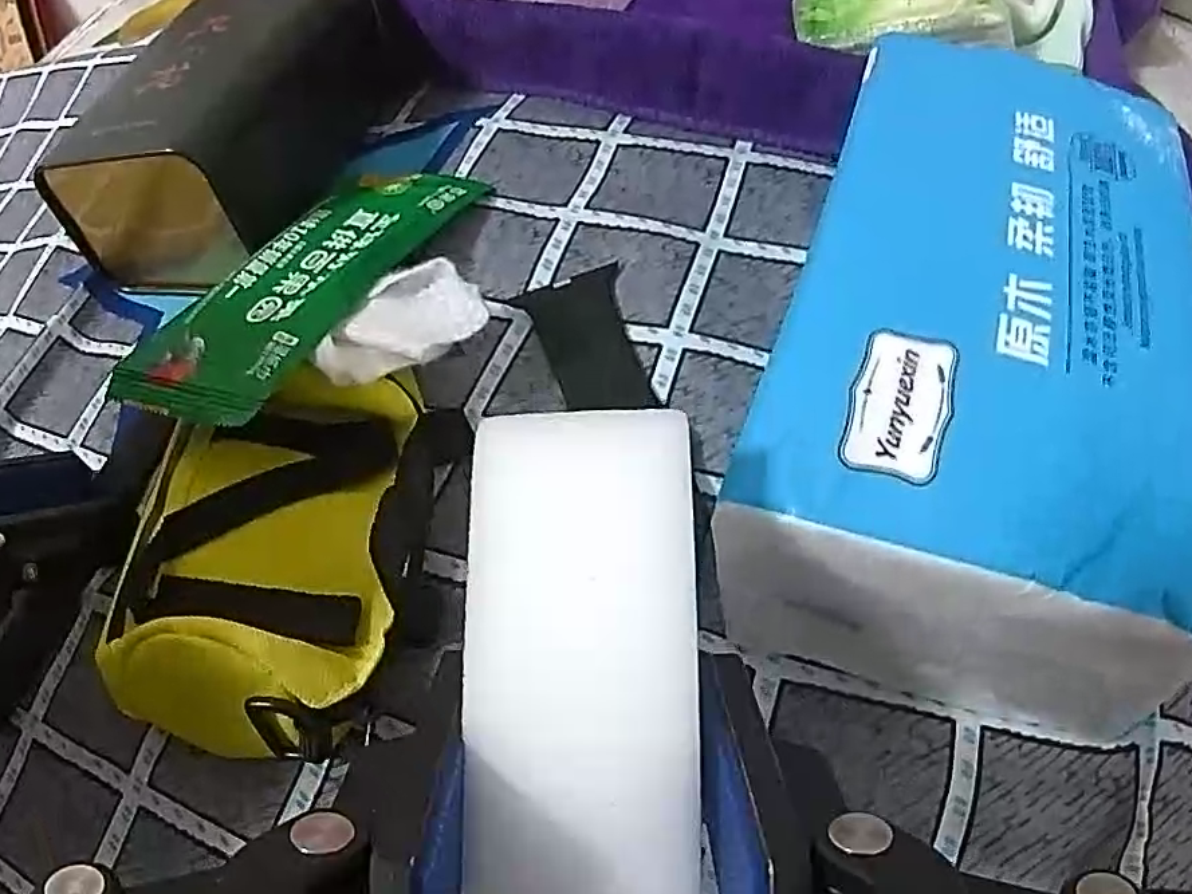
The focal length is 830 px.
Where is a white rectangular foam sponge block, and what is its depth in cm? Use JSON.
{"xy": [585, 622], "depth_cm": 9.5}
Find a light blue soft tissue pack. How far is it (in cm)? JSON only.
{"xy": [972, 489], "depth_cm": 11.5}
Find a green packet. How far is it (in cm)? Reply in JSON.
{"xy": [220, 357], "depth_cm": 18.4}
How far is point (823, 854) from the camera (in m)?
0.072
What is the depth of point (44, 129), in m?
0.330
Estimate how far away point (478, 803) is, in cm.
8.9
